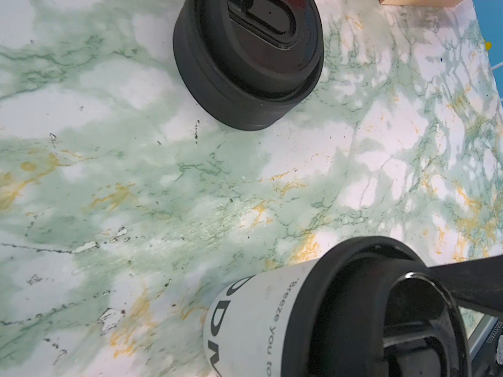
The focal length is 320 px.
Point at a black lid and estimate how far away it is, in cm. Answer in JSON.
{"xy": [247, 37], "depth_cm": 17.4}
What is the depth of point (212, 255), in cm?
19.8
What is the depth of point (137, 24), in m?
0.189
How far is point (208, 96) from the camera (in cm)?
19.5
